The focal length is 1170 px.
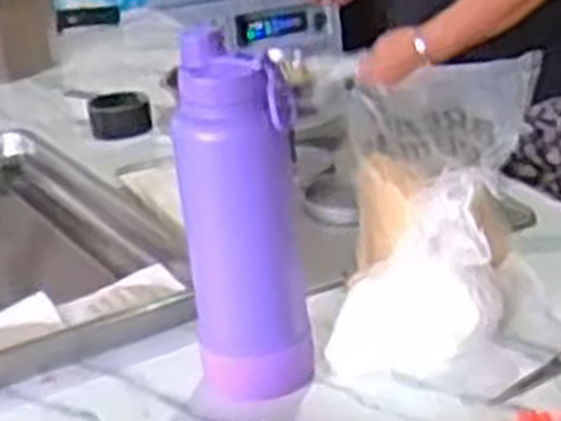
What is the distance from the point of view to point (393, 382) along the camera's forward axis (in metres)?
0.991

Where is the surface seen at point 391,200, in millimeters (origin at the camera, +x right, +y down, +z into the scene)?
(102, -9, 1065)

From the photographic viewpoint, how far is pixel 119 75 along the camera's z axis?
2.028 m

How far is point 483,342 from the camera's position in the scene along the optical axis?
101.3 cm

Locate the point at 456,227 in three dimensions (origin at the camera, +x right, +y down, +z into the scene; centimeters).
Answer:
(15.1, 1.5, 100.0)

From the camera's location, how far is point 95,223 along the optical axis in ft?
4.637

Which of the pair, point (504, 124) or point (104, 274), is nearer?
point (504, 124)

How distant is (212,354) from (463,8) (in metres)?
0.665

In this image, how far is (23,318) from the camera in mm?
1158

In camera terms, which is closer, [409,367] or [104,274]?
[409,367]

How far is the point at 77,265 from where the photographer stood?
1.351 meters

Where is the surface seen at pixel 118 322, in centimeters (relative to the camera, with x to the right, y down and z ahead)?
(-14.9, 10.5, 112.6)

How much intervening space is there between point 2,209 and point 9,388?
0.471 meters

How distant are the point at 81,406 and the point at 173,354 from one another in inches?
3.62

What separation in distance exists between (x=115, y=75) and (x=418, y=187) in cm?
109.3

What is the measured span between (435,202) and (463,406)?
0.175 metres

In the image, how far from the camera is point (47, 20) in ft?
6.865

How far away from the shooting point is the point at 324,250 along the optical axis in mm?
1431

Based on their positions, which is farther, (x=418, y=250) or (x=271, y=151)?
(x=418, y=250)

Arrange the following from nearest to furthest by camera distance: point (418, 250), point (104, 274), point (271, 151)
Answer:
point (271, 151)
point (418, 250)
point (104, 274)

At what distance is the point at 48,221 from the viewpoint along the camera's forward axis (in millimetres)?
1451

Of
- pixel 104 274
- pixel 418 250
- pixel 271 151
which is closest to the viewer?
pixel 271 151

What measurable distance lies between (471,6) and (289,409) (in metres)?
0.686
